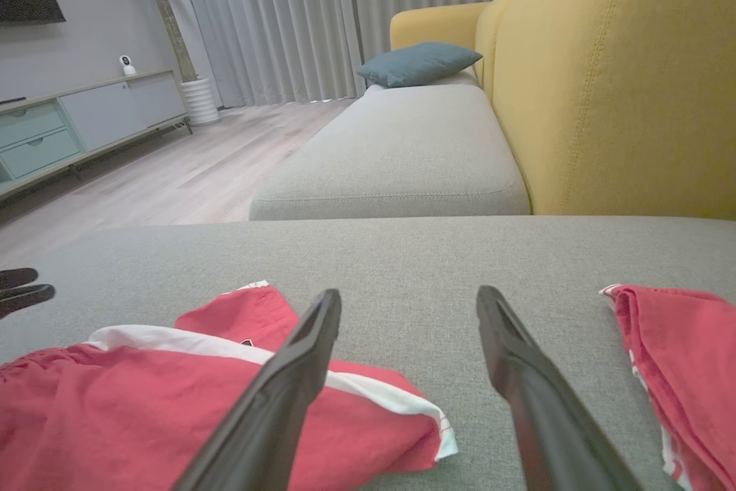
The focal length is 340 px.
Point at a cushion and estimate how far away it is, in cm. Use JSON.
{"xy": [407, 266], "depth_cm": 34.5}
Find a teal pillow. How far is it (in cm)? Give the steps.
Pixel: (426, 62)
Endpoints: (365, 78), (472, 51)
Span in pixels = √((472 − 365)² + (78 − 51)²) = 110 px
Actual span ≈ 52.2 cm
Distance from the camera = focal length × actual span ÷ span in pixels = 340 × 52.2 ÷ 110 = 161.3 cm
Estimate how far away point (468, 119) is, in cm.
90.3
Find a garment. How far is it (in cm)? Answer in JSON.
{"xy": [93, 416], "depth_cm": 18.2}
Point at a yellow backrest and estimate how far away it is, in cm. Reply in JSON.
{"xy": [648, 88], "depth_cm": 41.5}
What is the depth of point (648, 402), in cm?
21.0
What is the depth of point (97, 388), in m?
0.193
